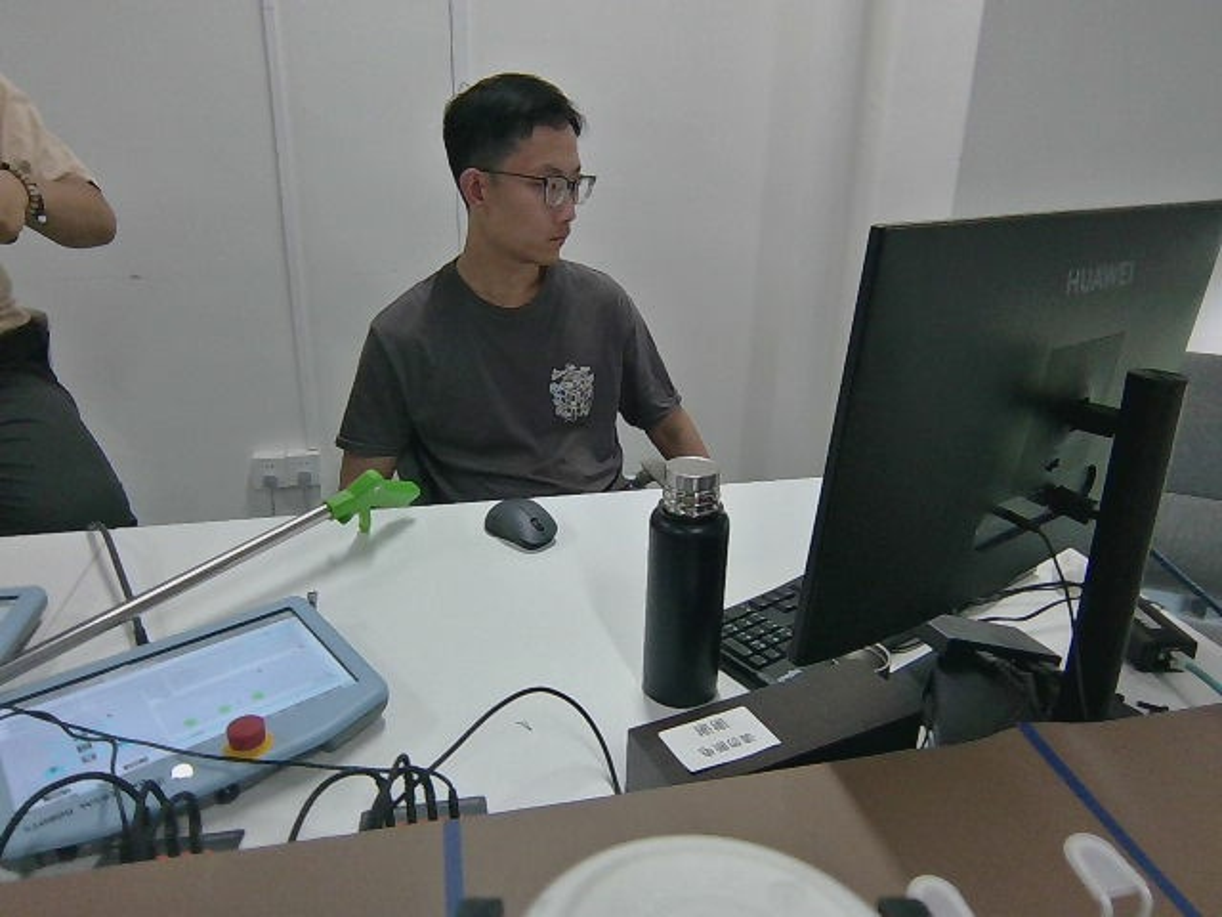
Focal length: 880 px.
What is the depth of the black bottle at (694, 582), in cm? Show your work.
True size ≈ 6.5 cm
Edges: (648, 579), (723, 584)
Size in the image = √((723 − 648)² + (584 − 579)²) = 75 px
Distance = focal length × true size / size in the image = 880 × 6.5 / 75 = 76.3 cm
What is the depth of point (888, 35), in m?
1.970
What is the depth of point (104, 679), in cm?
77.2
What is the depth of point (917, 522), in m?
0.643
